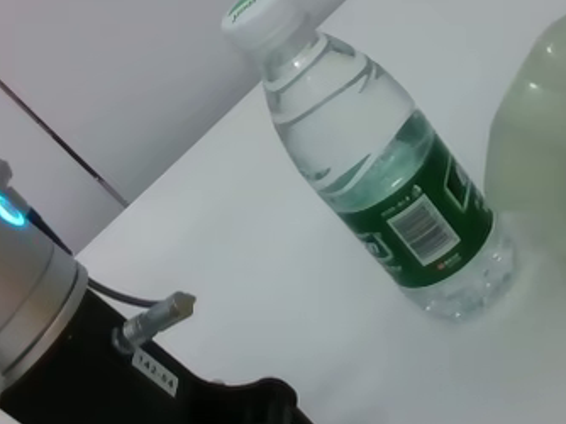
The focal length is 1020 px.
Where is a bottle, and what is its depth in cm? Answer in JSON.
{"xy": [380, 194], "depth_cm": 44.6}
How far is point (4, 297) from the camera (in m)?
0.324
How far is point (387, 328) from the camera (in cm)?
52.0
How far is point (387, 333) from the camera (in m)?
0.517
